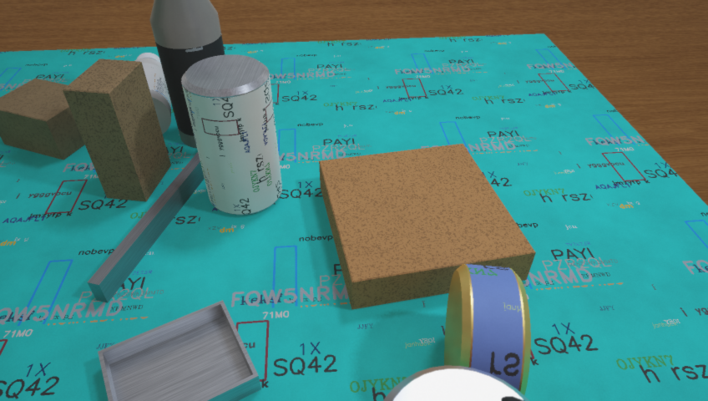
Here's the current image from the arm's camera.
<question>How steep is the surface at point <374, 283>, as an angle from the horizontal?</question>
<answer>90 deg</answer>
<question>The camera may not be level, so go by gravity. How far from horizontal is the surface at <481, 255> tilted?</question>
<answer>1 deg</answer>
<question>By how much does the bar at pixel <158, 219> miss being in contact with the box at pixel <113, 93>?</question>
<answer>2.5cm</answer>
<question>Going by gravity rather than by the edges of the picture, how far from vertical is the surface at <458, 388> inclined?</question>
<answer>90 deg</answer>
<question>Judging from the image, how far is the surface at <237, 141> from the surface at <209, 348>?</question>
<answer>15.3cm</answer>
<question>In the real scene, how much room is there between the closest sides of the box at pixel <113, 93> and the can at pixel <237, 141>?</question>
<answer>5.2cm</answer>
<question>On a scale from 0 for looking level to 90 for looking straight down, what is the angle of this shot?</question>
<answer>41 deg</answer>
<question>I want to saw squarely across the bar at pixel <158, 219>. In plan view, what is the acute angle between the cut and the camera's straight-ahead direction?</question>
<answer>76 deg</answer>
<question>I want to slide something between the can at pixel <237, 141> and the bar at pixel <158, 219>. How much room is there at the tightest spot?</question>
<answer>1.5cm</answer>
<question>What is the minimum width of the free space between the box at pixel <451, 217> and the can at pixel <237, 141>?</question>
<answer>3.5cm</answer>
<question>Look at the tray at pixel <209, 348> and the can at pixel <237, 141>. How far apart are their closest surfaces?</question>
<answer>10.1cm</answer>
